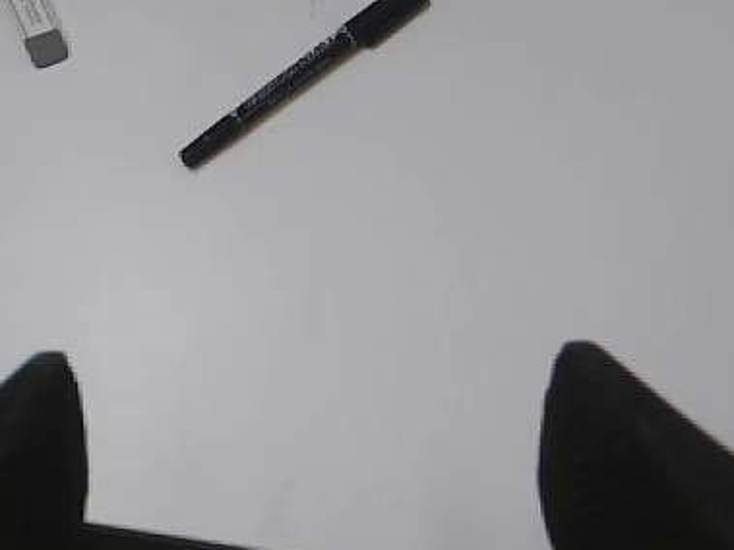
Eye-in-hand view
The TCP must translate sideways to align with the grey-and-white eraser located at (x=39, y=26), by 0.112 m to the left.
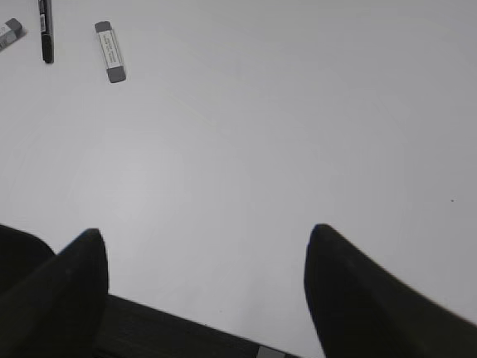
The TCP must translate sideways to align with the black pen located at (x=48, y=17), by 0.150 m to the left.
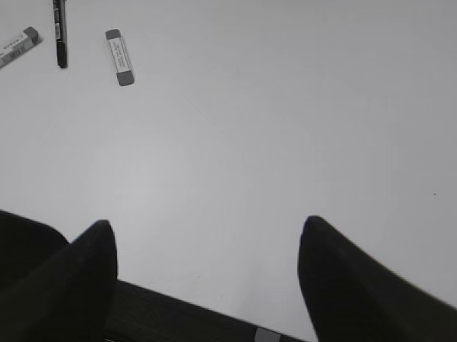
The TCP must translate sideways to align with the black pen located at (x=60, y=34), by 0.150 m to the left.
